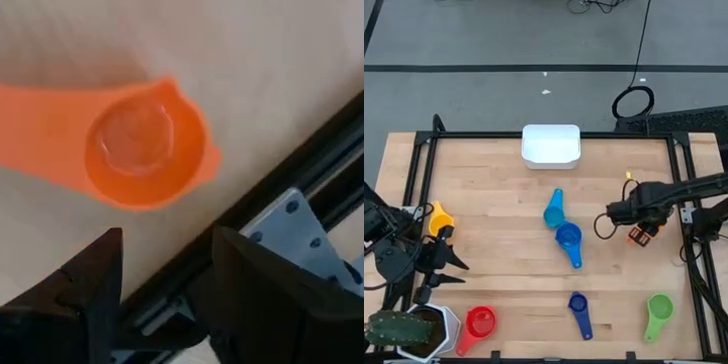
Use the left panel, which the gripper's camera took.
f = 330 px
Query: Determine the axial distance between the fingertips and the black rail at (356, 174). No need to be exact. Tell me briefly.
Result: The approach depth from the fingertips to the black rail at (356, 174) is about 5in.
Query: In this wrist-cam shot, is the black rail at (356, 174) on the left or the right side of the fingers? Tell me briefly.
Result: Relative to my fingers, the black rail at (356, 174) is on my right.
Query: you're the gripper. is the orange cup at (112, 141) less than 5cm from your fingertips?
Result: No.
